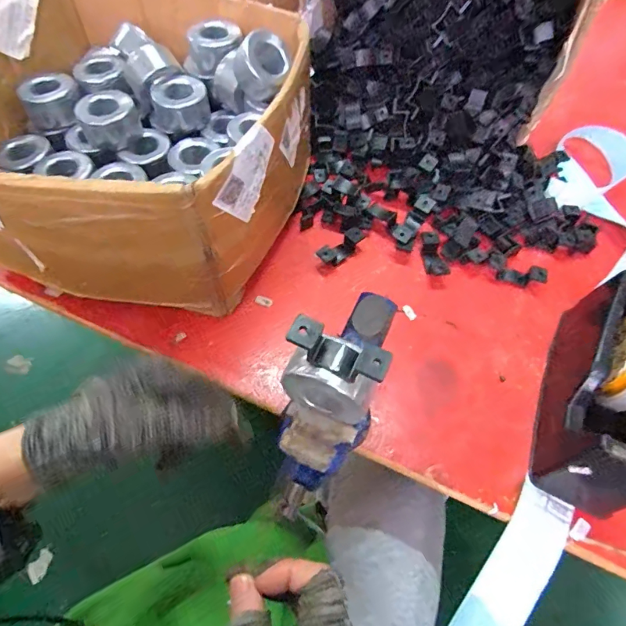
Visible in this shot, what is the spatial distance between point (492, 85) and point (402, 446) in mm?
463

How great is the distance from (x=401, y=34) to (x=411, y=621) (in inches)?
27.29

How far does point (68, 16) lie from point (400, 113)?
438 mm

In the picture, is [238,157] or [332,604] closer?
[332,604]

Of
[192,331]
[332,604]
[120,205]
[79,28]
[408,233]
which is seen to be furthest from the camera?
[79,28]

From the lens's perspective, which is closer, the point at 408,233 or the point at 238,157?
the point at 238,157

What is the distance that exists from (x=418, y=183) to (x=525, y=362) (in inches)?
10.15

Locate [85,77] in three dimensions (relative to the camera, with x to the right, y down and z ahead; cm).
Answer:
(-27.5, -28.5, 50.5)

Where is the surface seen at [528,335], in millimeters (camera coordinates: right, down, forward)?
(236, 25, 457)

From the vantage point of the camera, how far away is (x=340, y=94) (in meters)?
0.566

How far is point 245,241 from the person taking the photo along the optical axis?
0.409m

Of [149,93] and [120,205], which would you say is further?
[149,93]

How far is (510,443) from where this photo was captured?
0.395 metres

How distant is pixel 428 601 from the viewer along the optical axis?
421 millimetres

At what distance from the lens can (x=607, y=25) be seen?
0.805 metres

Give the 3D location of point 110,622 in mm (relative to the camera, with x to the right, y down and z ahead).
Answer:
(-197, 301, 406)

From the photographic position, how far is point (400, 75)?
55.7 cm

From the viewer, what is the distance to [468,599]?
36.1 cm

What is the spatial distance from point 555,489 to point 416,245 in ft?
0.957

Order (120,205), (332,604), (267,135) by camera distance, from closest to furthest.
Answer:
1. (332,604)
2. (120,205)
3. (267,135)

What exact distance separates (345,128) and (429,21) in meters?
0.176

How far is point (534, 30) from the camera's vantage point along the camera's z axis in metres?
0.519

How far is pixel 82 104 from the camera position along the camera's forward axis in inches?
18.47
